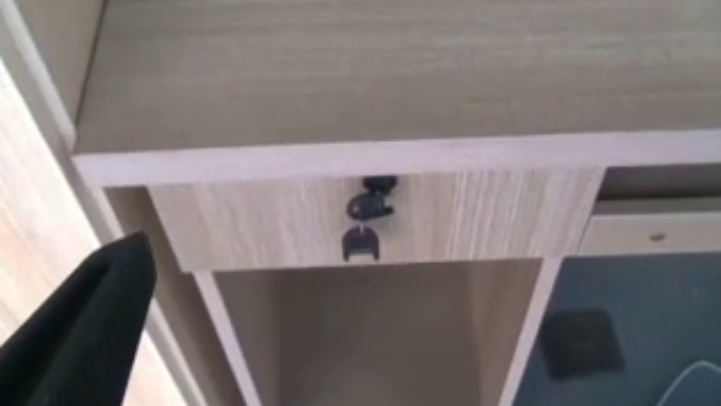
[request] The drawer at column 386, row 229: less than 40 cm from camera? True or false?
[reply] false
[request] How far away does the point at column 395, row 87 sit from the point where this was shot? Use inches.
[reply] 18.5 in
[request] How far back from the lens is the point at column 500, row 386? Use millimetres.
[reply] 816 mm
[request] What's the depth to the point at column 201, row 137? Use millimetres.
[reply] 447 mm
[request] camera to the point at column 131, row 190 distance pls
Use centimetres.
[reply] 52.0 cm
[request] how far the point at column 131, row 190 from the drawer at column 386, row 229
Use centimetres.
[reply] 17.4 cm
